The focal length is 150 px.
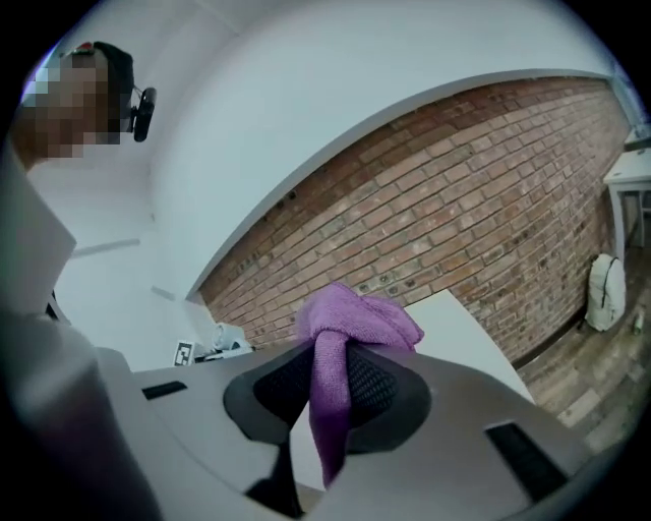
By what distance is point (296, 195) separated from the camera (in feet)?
2.179

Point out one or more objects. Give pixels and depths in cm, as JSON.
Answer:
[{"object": "table", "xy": [462, 326], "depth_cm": 33.2}, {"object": "cloth", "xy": [351, 315], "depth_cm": 9.8}, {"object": "brick wall", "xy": [458, 193], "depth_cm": 45.1}]

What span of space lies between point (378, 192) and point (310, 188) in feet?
0.958

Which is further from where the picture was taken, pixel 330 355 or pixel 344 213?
pixel 344 213

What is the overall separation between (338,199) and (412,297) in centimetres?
51.2

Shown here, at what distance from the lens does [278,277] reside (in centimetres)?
79.2

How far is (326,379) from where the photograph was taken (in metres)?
0.089

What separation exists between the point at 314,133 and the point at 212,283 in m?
1.222

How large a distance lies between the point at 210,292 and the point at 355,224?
125.8cm

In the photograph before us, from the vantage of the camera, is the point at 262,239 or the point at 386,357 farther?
the point at 262,239

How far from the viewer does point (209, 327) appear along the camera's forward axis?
1090 mm

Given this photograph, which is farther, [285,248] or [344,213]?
[285,248]

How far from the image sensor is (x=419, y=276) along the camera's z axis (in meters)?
0.564

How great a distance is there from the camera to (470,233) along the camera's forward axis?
1.523 feet

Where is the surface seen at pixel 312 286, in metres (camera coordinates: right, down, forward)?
(-0.077, 0.111, 0.732)

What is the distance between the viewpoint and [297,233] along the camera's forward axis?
0.702m

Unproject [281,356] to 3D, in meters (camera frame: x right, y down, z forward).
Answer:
(-0.026, 0.052, 0.076)

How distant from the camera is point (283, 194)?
0.608m
